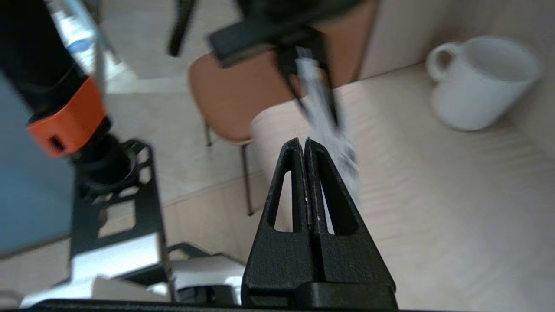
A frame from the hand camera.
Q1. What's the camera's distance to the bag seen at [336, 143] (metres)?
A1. 0.187 metres

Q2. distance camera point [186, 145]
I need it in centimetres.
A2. 134.0 centimetres

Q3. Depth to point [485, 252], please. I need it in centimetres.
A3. 30.3 centimetres

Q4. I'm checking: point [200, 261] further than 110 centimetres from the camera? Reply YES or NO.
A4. NO

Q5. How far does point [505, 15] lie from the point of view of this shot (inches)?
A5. 14.5 inches

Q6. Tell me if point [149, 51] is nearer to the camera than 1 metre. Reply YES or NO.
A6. NO

